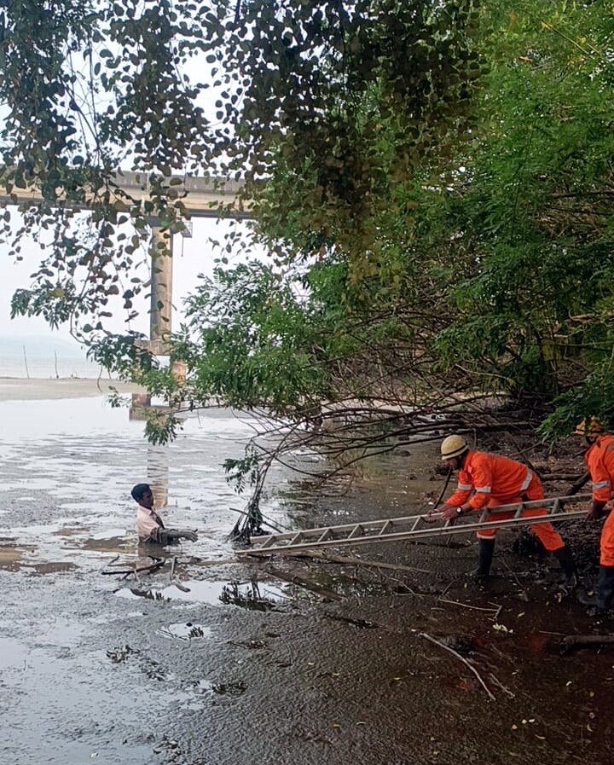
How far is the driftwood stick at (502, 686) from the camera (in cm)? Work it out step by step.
Edges: (488, 673), (514, 698)
Real size ~ 25.1 cm
Apparent size = sqrt((514 - 488)**2 + (698 - 673)**2) = 36 px
Focal length ~ 770 px
Distance = focal length * real size / apparent size = 770 * 25.1 / 36 = 536.9 cm
